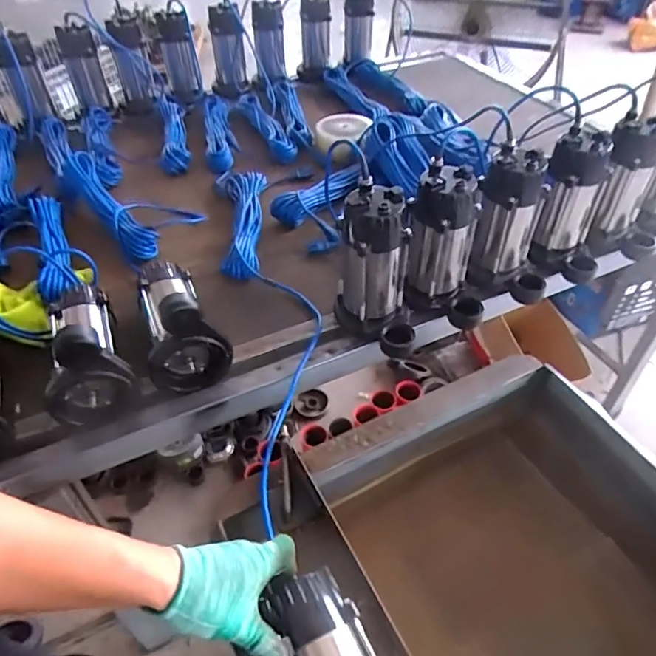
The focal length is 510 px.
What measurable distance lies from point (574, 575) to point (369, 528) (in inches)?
12.13

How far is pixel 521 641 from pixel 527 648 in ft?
0.04

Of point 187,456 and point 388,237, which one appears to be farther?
point 187,456

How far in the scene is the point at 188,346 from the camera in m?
0.73

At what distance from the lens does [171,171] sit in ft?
4.12

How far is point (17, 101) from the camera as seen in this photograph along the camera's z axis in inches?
50.84

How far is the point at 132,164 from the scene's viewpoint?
1.23m

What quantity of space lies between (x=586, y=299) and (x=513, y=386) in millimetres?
1169

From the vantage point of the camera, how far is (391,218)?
27.77 inches

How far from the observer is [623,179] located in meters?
0.93

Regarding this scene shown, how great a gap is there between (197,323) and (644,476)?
68.3 cm

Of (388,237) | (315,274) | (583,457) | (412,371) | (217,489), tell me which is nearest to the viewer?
(388,237)

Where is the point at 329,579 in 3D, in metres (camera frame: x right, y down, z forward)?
(0.001, 0.260, 0.529)

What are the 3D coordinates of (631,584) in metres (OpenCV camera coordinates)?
(0.425, 0.359, 0.717)

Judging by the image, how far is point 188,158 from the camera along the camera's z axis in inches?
47.94

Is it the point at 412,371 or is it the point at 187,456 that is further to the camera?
the point at 412,371

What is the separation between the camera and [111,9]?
1.92 meters

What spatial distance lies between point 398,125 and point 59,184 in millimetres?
786

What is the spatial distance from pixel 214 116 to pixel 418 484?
103.8cm

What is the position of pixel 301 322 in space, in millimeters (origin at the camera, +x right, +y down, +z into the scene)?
(-48, -10, 911)

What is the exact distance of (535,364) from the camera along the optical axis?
816 millimetres

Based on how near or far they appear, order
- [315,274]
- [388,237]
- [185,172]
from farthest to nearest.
[185,172]
[315,274]
[388,237]

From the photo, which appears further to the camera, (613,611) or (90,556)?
(613,611)
